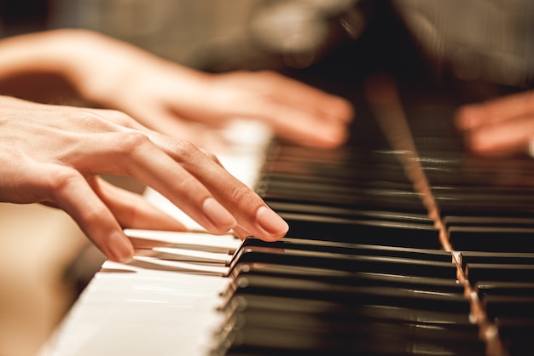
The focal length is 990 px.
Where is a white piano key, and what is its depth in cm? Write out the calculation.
Pixel: (183, 240)
Edge pixels: (126, 235), (240, 244)
Apparent size = √((240 − 126)² + (244 − 235)²) = 114 px
Real size ≈ 4.9 cm
Distance = focal length × real size / apparent size = 990 × 4.9 / 114 = 42.6 cm
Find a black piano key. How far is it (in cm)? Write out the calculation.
Pixel: (348, 293)
Edge pixels: (230, 283), (469, 305)
Apparent size = √((469 − 230)² + (305 − 283)²) = 240 px
Real size ≈ 8.7 cm
Distance = focal length × real size / apparent size = 990 × 8.7 / 240 = 35.9 cm
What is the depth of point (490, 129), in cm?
63.8
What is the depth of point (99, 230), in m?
0.381
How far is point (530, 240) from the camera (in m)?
0.432
